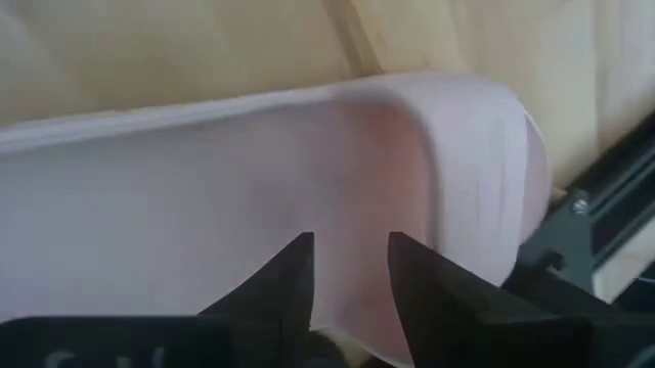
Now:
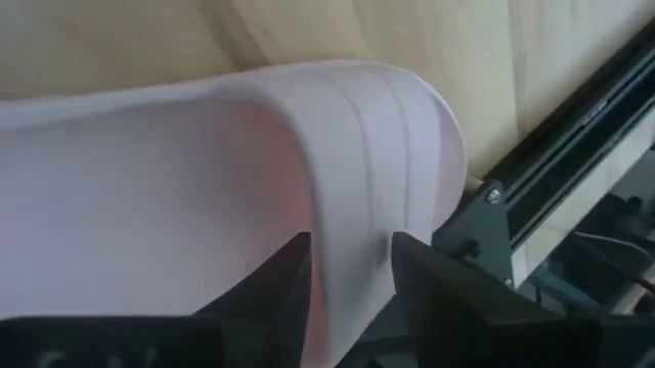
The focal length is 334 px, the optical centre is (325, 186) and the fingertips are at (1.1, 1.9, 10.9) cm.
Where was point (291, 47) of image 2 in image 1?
[399, 53]
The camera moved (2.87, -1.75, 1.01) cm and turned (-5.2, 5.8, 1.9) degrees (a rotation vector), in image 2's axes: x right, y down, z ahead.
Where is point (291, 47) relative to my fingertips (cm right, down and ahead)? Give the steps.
In image 1: (399, 53)
Lens distortion: small
Without the rotation = (399, 53) rotated by (5.2, -5.8, -1.9) degrees = (361, 17)
Shift in x = 361 - 291 = 70 px
Pixels from centre = 361 - 325 = 36 px
Depth = (focal length * move right - pixels from centre * move ahead) / shift = (334 * 2.87 - 36 * 1.01) / 70 = (958.58 - 36.36) / 70 = 922.22 / 70 = 13.2 cm
Right of the camera = (x - centre x) * depth / focal length = (291 - 325) * 13.2 / 334 = -1.3 cm
Down from the camera = (y - centre y) * depth / focal length = (47 - 186) * 13.2 / 334 = -5.5 cm
Offset = (right, down, depth) - fingertips = (-1.3, -5.5, 13.2) - (1.1, 1.9, 10.9) = (-2.4, -7.4, 2.3) cm
Between the fingers? no
